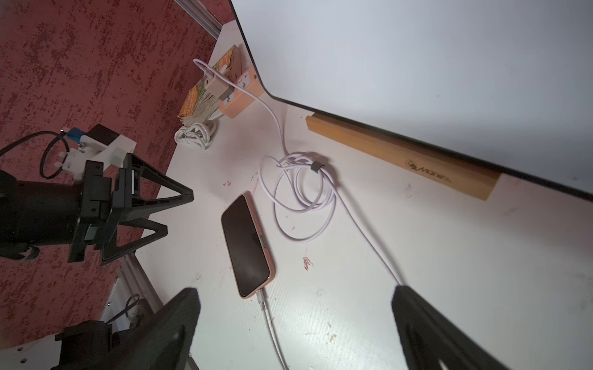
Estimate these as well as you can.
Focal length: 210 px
> Tell me how much farther the gripper must advance to line up with the wooden slat stand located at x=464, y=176. Use mm.
81
> tool tip to the tan power strip located at x=237, y=100, distance please
Use mm.
428
> End effector frame, image vertical: up or down toward the wooden slat stand?
up
> Must the end effector translate rightward to align with the wooden slat stand?
yes
